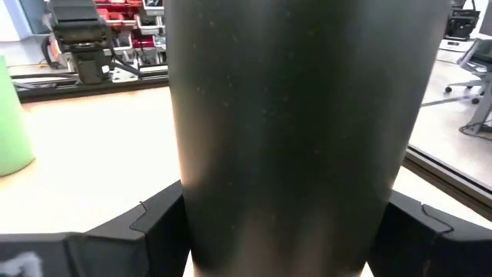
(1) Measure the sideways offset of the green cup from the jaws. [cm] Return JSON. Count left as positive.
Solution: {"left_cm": 26.8}
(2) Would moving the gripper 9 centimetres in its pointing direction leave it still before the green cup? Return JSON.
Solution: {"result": true}
